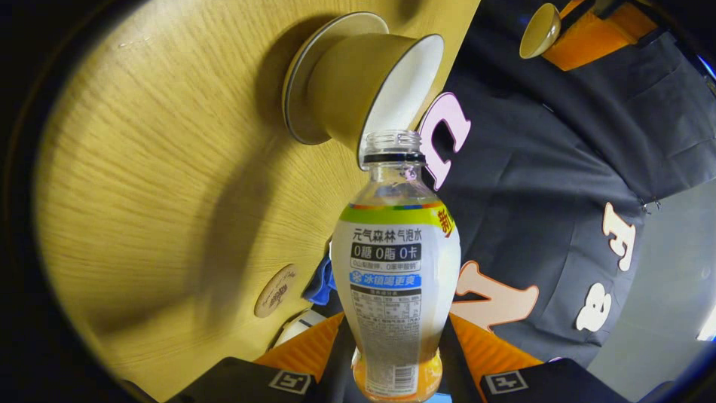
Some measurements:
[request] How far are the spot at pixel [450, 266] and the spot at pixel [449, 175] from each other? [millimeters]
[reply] 793 millimeters
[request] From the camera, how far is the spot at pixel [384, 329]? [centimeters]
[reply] 9.7 centimeters
